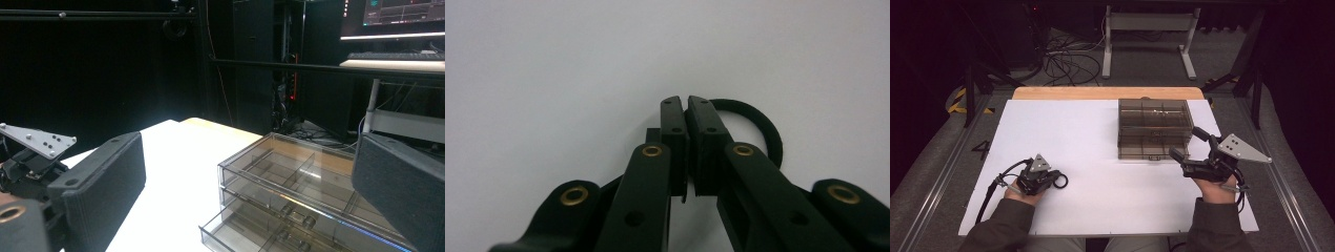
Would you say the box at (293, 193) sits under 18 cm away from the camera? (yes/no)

no

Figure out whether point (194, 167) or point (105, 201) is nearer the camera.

Closer: point (105, 201)

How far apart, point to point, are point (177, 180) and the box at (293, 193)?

approx 26.1 cm

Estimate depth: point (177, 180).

Estimated at 44.3 cm.

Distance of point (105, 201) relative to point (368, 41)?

That's roughly 164.5 cm.

